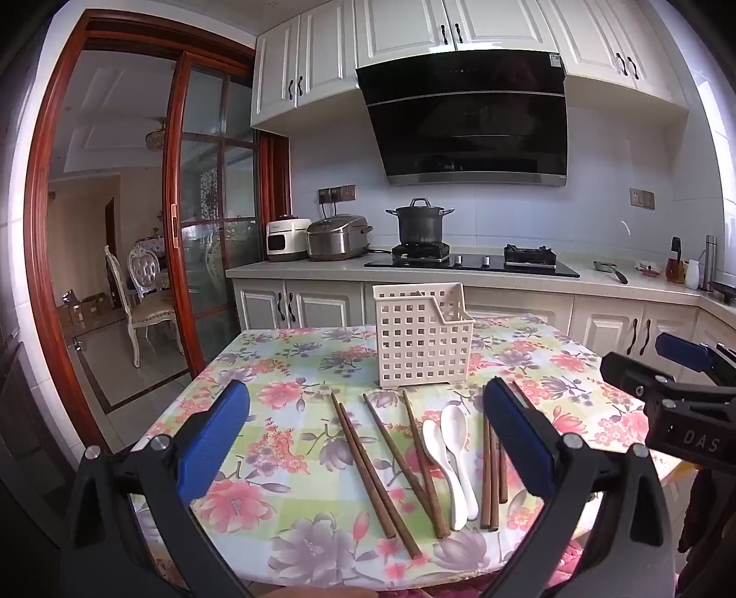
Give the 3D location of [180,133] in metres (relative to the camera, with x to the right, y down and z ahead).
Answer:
(-0.958, -0.870, 1.030)

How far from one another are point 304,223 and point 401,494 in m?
1.411

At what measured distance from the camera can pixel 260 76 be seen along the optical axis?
1.218m

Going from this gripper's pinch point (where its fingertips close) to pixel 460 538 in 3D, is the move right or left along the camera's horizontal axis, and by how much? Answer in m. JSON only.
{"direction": "right", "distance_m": 0.082}

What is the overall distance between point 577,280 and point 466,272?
1.248ft

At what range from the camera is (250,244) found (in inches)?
67.19

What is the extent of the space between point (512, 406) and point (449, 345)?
335 millimetres

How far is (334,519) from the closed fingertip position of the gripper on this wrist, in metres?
0.187

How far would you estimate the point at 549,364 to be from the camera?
1.483 feet

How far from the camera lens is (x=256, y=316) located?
4.459ft

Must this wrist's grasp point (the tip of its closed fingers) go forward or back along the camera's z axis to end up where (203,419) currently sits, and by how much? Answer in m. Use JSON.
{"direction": "back", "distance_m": 0.053}

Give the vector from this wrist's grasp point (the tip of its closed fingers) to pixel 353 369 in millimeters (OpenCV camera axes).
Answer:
(-24, 84, 369)

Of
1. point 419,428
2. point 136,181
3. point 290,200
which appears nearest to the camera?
point 419,428

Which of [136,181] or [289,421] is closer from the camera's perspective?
[289,421]

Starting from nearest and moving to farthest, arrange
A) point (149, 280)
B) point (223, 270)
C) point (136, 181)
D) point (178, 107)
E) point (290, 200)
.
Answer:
point (178, 107) → point (223, 270) → point (290, 200) → point (149, 280) → point (136, 181)

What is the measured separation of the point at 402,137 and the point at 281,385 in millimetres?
1204

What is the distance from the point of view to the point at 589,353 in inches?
18.16

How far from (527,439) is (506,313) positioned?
2.875 ft

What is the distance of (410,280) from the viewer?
3.096 ft

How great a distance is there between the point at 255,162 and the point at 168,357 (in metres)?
1.957

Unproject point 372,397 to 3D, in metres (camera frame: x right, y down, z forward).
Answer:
(0.009, 0.142, 0.411)

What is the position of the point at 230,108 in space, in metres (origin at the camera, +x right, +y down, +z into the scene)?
(-0.856, -1.223, 1.323)

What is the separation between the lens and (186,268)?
1284 millimetres

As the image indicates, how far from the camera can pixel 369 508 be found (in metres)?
0.220

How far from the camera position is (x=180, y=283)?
120.2 cm

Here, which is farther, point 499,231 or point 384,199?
point 384,199

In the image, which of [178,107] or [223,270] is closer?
[178,107]
